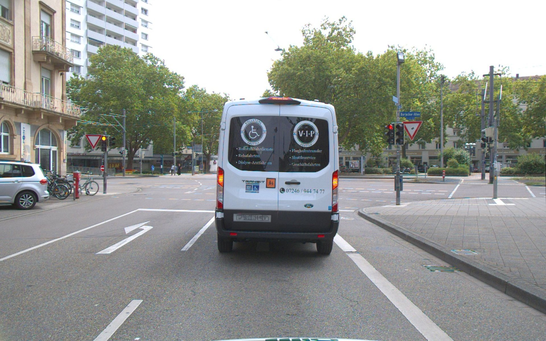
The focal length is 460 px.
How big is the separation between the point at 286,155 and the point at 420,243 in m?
3.77

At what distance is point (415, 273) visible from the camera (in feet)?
22.0

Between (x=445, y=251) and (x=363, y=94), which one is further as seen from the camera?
(x=363, y=94)

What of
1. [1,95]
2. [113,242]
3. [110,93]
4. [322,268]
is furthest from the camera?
[110,93]

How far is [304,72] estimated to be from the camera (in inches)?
2303

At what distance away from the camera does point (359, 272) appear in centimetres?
695

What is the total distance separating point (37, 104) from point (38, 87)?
2218mm

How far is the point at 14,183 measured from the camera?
1603 cm

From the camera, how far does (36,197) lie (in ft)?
54.1

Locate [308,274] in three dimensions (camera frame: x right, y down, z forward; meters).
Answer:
(0.45, 1.46, 6.62)

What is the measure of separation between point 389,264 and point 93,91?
8082 cm

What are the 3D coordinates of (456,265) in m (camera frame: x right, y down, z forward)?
(2.90, 1.51, 7.42)

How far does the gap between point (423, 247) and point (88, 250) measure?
6344 mm

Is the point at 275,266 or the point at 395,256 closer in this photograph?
the point at 275,266

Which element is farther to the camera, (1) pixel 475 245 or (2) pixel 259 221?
(1) pixel 475 245

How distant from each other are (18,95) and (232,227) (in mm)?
25459

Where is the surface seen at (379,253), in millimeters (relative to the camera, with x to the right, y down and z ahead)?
(1818, 1465, 8181)

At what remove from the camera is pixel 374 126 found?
2666 inches

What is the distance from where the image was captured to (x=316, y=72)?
197 feet

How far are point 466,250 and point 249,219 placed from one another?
12.6 ft

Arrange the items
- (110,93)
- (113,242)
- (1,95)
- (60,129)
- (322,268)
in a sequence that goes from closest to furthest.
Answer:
(322,268)
(113,242)
(1,95)
(60,129)
(110,93)

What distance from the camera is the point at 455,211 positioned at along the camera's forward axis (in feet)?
45.3

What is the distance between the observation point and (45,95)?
28372 millimetres
